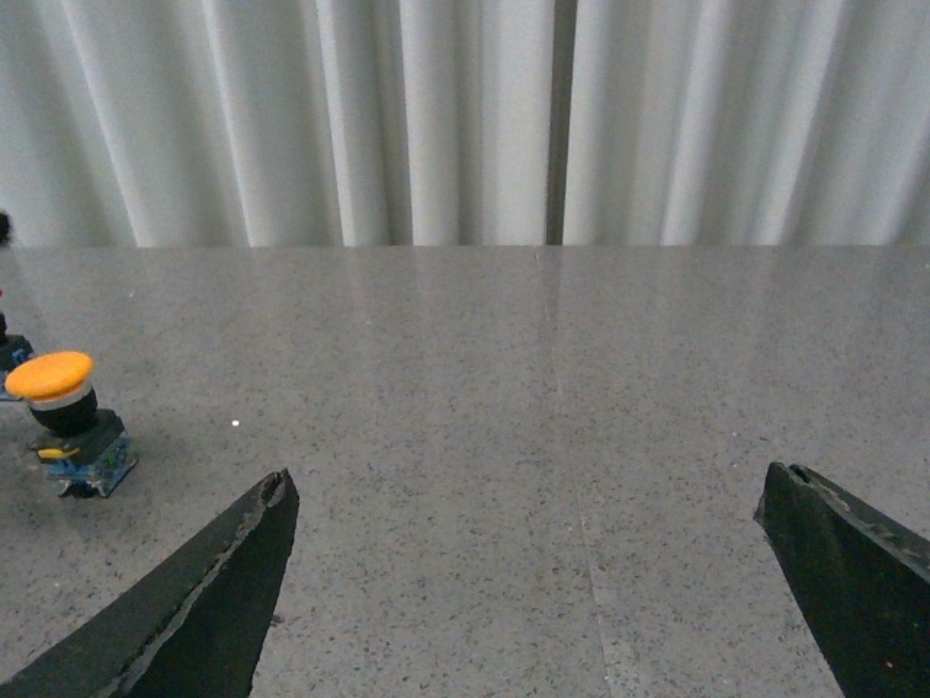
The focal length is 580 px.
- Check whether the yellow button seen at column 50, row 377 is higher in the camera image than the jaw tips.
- Yes.
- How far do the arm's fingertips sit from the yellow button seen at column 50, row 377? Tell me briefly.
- 0.289 m, roughly.
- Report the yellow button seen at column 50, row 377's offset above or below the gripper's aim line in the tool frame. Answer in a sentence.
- Go 0.085 m down.
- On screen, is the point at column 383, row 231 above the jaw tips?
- Yes.
